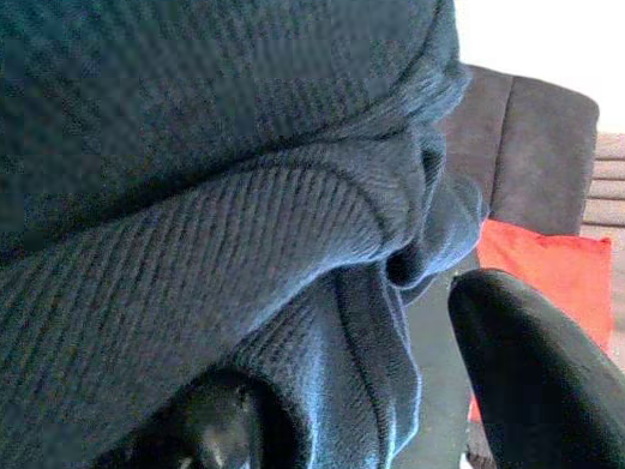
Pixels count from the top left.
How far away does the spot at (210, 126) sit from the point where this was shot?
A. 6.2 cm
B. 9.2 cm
A. 6.2 cm
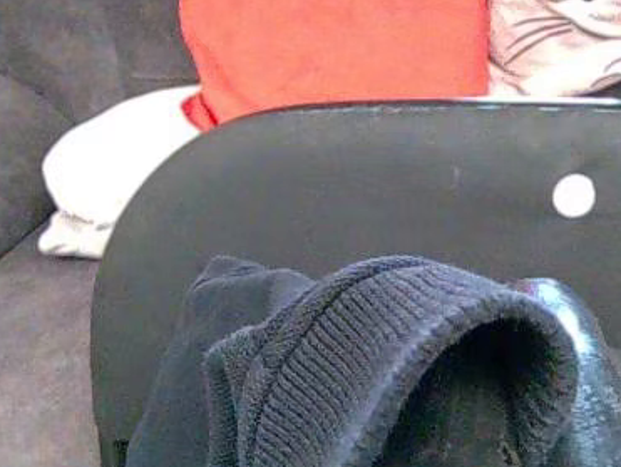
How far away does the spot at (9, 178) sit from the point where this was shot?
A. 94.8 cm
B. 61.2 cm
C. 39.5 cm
A. 94.8 cm
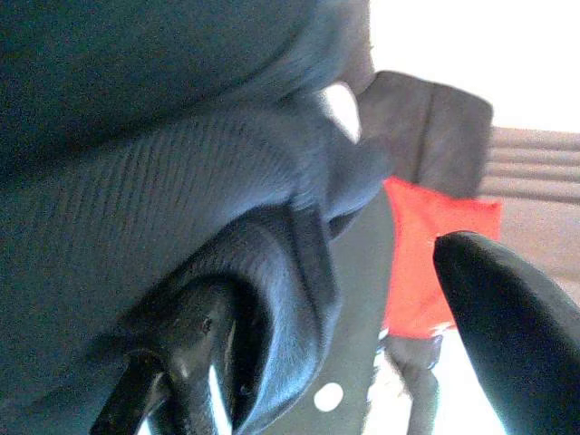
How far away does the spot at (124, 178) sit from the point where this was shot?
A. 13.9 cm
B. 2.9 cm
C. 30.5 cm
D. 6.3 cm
D. 6.3 cm
